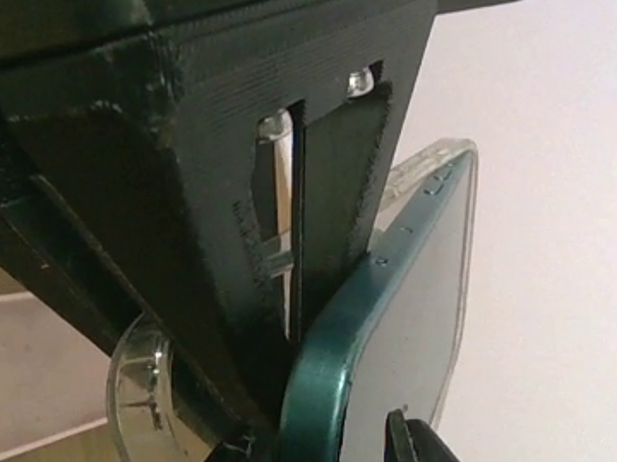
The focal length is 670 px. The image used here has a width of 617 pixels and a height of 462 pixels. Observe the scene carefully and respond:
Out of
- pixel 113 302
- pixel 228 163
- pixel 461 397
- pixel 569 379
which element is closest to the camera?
pixel 228 163

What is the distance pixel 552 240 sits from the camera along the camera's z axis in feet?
1.68

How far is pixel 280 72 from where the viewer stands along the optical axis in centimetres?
7.1

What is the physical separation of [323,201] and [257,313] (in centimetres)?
2.7

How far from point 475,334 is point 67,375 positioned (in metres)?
0.32

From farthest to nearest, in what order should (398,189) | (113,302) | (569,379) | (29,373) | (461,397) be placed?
(461,397)
(569,379)
(29,373)
(398,189)
(113,302)

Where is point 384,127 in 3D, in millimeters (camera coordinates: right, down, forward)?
(12, -16, 102)

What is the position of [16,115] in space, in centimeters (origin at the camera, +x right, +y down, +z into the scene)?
(-2.7, -1.1, 6.2)

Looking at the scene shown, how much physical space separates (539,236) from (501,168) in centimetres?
6.3

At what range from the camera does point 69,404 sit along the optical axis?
353 millimetres

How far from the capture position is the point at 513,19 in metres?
0.54

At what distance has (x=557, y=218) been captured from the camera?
0.51 meters

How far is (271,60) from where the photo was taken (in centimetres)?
6.9

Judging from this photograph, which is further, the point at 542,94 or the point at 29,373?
the point at 542,94

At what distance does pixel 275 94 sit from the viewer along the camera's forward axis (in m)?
0.07

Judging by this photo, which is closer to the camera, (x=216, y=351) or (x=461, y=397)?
(x=216, y=351)

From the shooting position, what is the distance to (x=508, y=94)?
0.54 m

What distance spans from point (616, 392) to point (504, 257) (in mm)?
129

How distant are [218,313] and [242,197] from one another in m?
0.01

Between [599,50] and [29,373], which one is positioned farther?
[599,50]

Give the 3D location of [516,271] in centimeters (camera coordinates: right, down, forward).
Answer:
(16.5, 3.2, 52.6)

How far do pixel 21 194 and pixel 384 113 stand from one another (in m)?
0.05

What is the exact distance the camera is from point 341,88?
0.280ft
